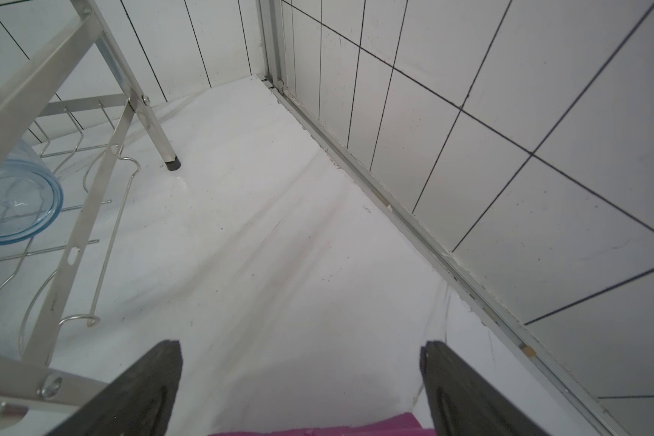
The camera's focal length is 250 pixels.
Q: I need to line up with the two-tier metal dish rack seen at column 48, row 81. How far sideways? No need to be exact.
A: 141 mm to the left
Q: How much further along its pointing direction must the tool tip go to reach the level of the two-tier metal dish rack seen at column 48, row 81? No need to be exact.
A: 89 mm
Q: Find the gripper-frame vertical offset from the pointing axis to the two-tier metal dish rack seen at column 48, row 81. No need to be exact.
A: 84 mm up
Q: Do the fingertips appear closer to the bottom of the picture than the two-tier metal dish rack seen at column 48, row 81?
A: yes
